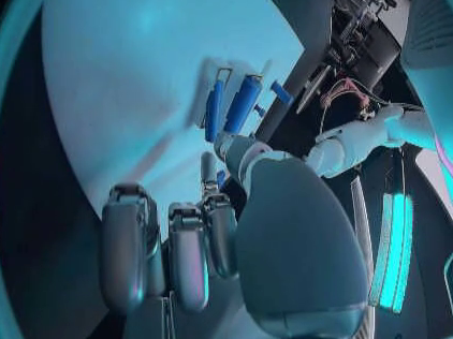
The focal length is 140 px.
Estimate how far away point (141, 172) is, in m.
0.116
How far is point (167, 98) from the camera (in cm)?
9.4
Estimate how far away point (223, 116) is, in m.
0.155
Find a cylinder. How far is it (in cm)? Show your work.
Location: (246, 104)
Edge pixels: (232, 99), (252, 108)
Size in the image = √((252 − 232)² + (108 − 99)²) = 22 px
Physical size ≈ 2.3 cm
Distance = focal length × physical size / size in the image = 140 × 2.3 / 22 = 14.6 cm
